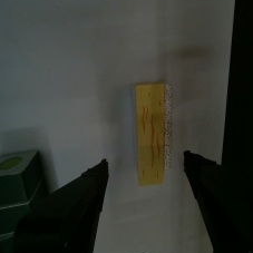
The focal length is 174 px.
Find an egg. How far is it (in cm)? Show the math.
Position in the image: (152, 132)
Edges: (137, 134), (164, 133)
Size in the image = √((164 − 137)² + (134 − 133)²) = 27 px
True size ≈ 2.6 cm
Depth = focal length × true size ÷ size in the image = 174 × 2.6 ÷ 27 = 16.8 cm
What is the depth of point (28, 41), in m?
0.148
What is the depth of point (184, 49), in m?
0.176
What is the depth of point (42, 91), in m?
0.161
